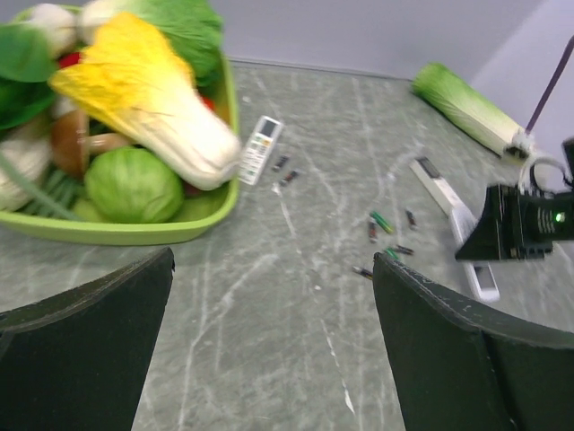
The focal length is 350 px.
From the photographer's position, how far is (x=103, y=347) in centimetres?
9.4

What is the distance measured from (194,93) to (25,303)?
277 millimetres

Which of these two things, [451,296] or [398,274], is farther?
[398,274]

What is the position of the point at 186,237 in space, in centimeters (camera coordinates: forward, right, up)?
(41.0, -11.6, -2.3)

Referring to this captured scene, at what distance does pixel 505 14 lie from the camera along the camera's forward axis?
2.526 ft

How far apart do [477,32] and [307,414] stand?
2.849 ft

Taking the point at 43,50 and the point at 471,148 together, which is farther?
the point at 471,148

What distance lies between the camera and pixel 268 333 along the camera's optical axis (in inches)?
16.39

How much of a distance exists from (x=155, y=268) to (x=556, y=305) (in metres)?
0.71

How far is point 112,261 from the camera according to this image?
401mm

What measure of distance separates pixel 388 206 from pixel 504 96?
51.7 centimetres

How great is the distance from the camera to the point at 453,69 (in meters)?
0.88

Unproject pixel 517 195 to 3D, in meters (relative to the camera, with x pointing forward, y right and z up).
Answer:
(0.440, 0.293, 0.028)

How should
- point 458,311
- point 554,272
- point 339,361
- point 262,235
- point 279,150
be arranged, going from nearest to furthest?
point 458,311 → point 339,361 → point 262,235 → point 279,150 → point 554,272

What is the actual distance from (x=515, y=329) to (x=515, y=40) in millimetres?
989

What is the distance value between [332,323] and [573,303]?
48.7cm

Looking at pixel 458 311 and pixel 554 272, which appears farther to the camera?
pixel 554 272

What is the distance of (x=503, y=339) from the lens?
65 millimetres

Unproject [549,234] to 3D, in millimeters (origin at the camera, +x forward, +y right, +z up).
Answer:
(420, 319, -21)

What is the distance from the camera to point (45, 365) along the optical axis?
0.07 meters

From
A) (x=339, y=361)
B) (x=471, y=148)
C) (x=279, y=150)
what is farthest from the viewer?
(x=471, y=148)

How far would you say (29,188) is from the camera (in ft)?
1.09

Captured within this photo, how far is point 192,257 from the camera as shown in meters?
0.44
